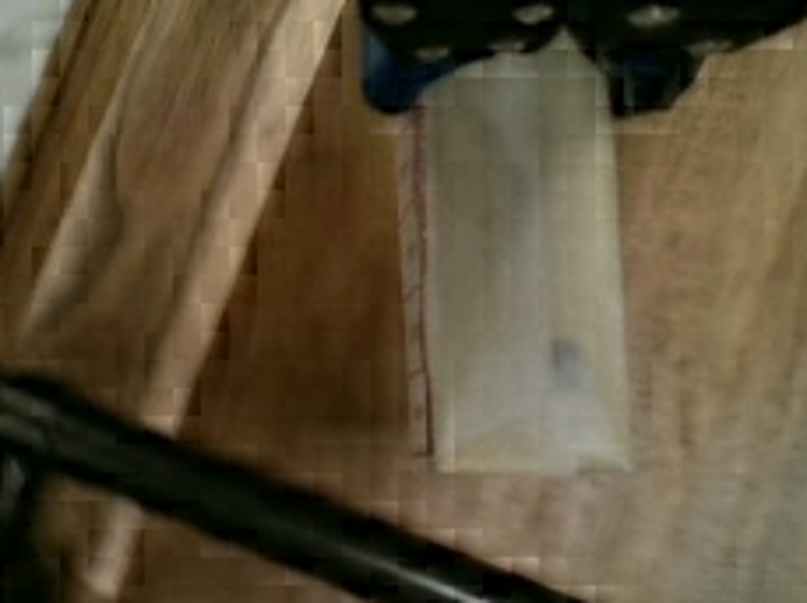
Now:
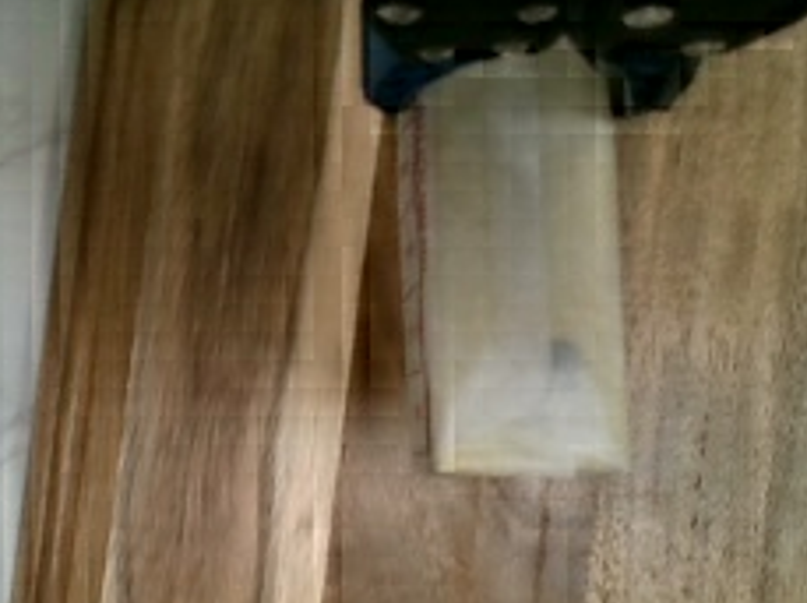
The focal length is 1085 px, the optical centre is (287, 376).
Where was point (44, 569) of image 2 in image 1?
[51, 123]
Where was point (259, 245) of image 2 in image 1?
out of view
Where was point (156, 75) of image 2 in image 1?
out of view
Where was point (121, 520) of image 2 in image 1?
[123, 98]
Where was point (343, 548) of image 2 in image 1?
[295, 161]
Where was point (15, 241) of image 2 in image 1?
out of view
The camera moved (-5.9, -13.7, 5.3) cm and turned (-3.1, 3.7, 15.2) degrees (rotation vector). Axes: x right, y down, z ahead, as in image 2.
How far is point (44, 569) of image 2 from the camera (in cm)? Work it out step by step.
Match in image 1: (51, 123)
Lens distortion: small
With the camera's turn undone = (51, 123) rotated by (3.1, -3.7, -15.2) degrees = (-95, 139)
Parallax in y = 139 - 569 = -430 px
Pixels from centre = 139 - 376 = -237 px
Depth = (focal length · move down - pixels from centre · move ahead) / parallax = (1085 · (-13.7) - (-237) · 5.3) / (-430) = (-14864.5 - (-1256.1)) / (-430) = -13608.4 / (-430) = 31.6 cm
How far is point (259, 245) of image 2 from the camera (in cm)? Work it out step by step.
Match in image 1: out of view, so can't triangulate
Depth by eye ≈ 31.3 cm
